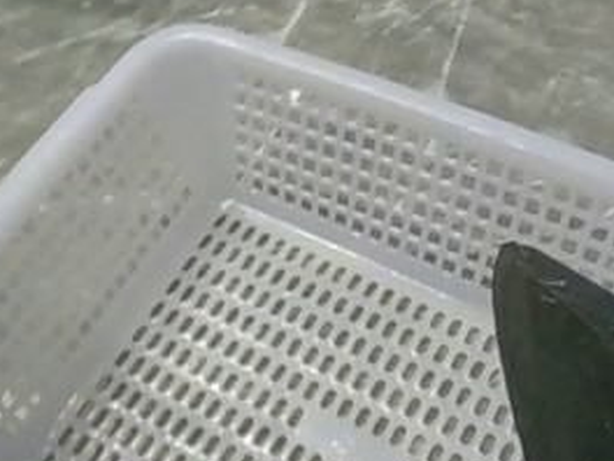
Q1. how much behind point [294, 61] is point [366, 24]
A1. About 0.156 m.

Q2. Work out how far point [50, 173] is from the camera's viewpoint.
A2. About 0.422 m.

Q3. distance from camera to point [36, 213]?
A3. About 0.418 m.

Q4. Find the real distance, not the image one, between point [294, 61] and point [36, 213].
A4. About 0.142 m.

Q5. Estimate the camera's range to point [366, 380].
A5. About 0.470 m.

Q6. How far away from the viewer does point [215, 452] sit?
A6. About 0.456 m.

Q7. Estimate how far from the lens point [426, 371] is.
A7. About 0.466 m.

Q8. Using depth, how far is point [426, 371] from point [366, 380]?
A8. About 0.030 m.

